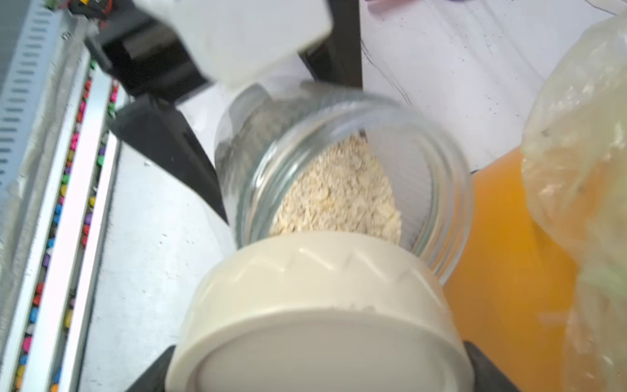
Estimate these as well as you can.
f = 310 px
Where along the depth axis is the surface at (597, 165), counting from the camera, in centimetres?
10.2 cm
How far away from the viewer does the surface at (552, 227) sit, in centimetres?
11.8 cm
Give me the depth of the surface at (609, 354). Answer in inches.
4.1 in
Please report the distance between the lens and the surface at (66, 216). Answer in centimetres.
31.0 cm
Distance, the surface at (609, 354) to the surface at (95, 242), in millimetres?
368 mm
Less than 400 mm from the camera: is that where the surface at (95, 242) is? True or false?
true
